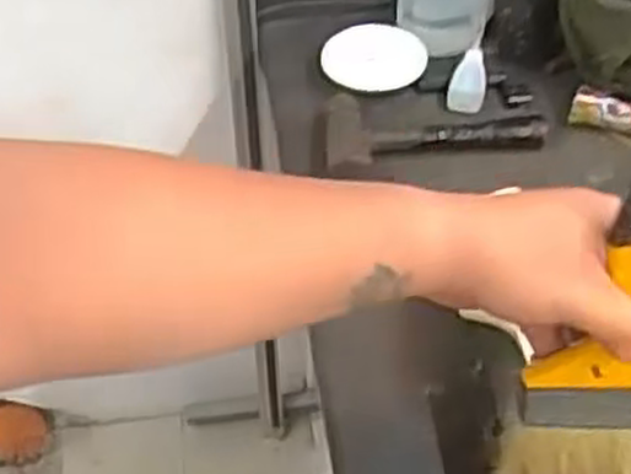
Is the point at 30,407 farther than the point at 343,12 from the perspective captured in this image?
Yes

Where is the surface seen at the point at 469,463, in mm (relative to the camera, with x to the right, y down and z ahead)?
(116, 172, 739)

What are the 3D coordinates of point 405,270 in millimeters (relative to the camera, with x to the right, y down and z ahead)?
(43, 16, 472)

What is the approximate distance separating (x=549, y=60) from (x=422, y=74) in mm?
131

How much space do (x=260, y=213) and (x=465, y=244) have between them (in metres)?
0.10

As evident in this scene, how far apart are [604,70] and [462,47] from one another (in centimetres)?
15.9

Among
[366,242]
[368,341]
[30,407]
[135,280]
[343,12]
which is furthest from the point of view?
[30,407]

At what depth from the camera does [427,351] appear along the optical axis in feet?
2.49

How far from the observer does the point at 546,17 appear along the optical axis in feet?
3.25

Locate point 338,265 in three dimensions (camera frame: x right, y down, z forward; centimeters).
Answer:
(1.0, 1.3, 44.7)

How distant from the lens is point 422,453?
0.73 metres

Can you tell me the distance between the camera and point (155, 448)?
5.015 feet

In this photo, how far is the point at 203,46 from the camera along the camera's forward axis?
112.1 cm

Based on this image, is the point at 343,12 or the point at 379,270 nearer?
the point at 379,270

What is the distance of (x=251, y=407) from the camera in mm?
1556

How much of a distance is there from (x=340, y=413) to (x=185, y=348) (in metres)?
0.35

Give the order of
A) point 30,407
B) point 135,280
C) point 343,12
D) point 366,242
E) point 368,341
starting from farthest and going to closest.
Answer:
1. point 30,407
2. point 343,12
3. point 368,341
4. point 366,242
5. point 135,280

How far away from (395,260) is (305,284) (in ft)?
0.16

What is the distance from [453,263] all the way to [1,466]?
1.31m

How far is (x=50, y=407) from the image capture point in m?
1.54

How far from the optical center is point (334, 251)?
0.45 m

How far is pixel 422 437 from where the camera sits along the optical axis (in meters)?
0.74

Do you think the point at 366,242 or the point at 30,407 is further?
the point at 30,407
